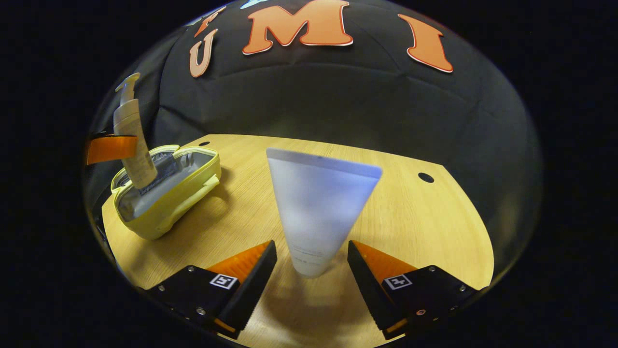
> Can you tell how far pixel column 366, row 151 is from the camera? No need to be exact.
In camera coordinates, pixel column 366, row 151 has a depth of 49 cm.
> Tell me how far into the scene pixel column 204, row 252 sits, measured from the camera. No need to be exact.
In this image, the depth of pixel column 204, row 252 is roughly 16 cm.
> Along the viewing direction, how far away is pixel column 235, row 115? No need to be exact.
In this image, the depth of pixel column 235, row 115 is roughly 56 cm.
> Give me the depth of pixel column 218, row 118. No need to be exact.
From where the picture was taken, pixel column 218, row 118 is about 59 cm away.
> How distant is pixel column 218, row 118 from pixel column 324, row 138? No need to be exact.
A straight line from pixel column 324, row 138 to pixel column 218, row 118 would be 52 cm long.
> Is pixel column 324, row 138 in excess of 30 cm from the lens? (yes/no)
yes
